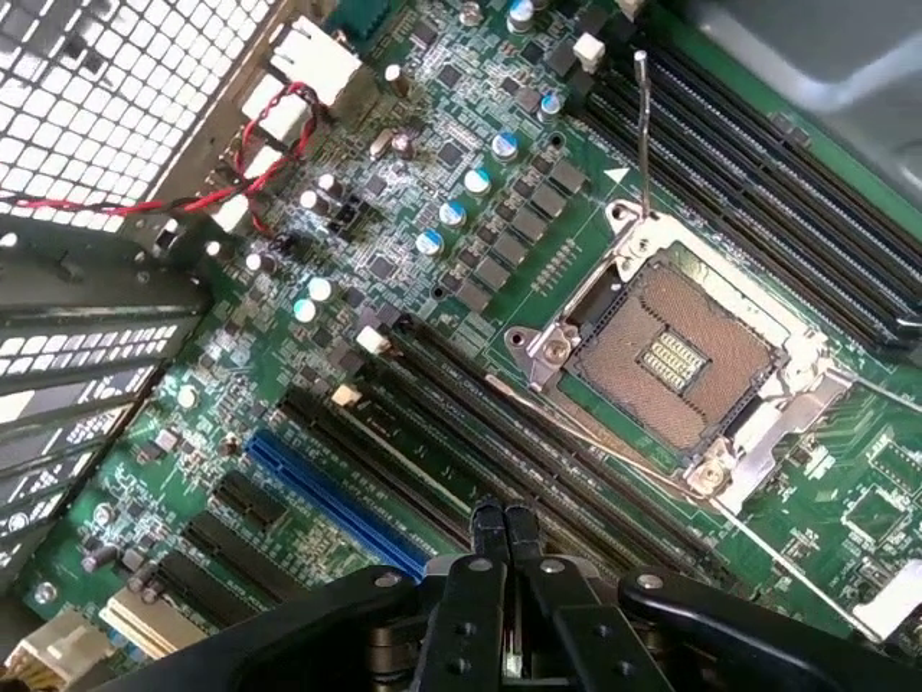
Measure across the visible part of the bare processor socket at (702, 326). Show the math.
True span ≈ 6.4 cm
Edge pixels: (630, 416), (746, 273)
Span in pixels = √((746 - 630)² + (416 - 273)²) = 184 px
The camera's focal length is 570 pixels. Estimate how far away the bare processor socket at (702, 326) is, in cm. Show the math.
Distance = focal length × true span / span in pixels = 570 × 6.4 / 184 = 19.8 cm
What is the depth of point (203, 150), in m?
0.176
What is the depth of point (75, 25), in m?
0.115
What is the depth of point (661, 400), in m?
0.200
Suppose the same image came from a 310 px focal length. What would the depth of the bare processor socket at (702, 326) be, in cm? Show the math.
Distance = focal length × true span / span in pixels = 310 × 6.4 / 184 = 10.8 cm
